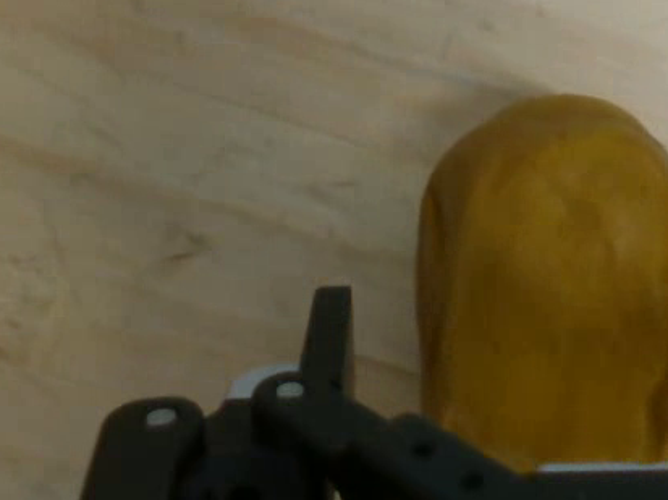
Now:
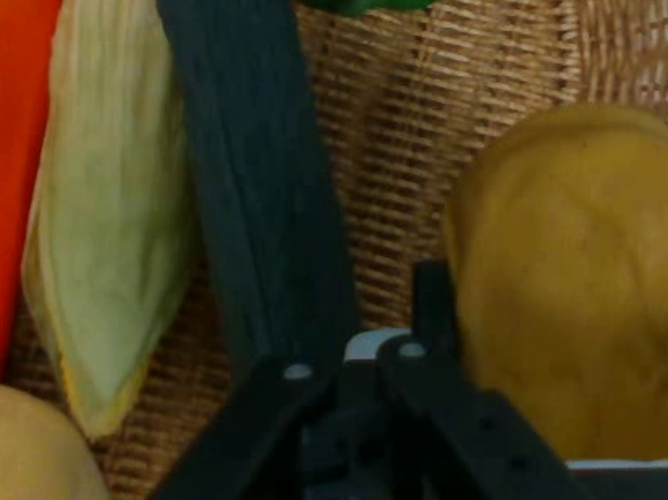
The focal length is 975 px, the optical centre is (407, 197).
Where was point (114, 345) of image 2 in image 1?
out of view
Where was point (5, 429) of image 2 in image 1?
out of view
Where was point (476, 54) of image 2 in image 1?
out of view
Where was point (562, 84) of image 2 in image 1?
out of view
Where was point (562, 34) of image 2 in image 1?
out of view
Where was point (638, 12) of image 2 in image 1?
out of view
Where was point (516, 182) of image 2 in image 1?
moved
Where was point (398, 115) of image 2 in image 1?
out of view
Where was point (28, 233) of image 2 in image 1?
out of view
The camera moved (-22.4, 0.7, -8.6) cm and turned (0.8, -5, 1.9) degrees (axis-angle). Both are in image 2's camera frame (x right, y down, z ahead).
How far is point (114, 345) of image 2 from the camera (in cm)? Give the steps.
Match in image 1: out of view, so can't triangulate
Estimated depth ≈ 27.7 cm
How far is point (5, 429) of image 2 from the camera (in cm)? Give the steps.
Match in image 1: out of view, so can't triangulate
Estimated depth ≈ 26.5 cm
